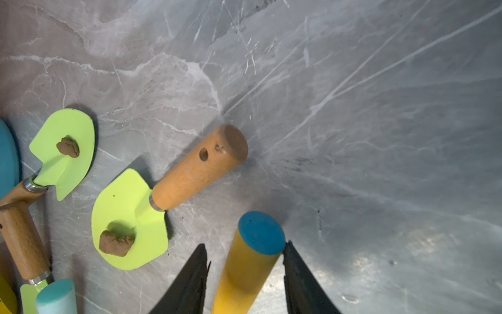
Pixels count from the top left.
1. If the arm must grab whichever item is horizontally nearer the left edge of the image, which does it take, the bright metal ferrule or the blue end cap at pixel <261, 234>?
The bright metal ferrule.
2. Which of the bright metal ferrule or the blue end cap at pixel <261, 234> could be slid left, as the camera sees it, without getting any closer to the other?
The bright metal ferrule.
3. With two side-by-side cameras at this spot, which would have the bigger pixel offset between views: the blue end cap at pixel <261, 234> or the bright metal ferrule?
The blue end cap.
